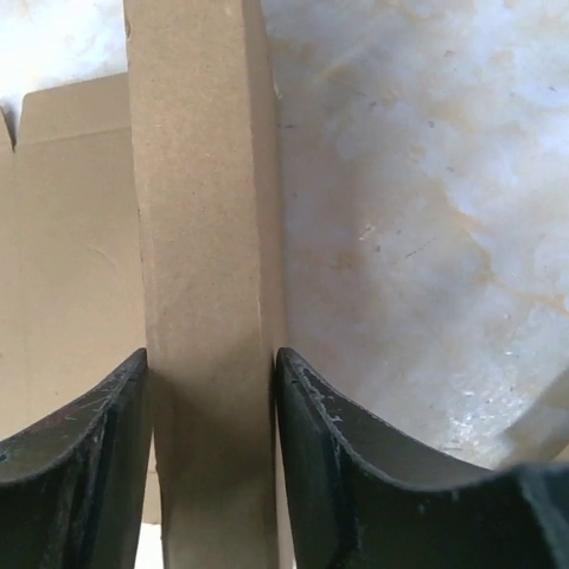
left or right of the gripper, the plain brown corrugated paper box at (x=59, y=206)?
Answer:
left
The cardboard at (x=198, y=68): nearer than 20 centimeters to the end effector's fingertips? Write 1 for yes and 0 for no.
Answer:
1
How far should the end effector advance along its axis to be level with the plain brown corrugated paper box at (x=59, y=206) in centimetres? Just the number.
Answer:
14.8
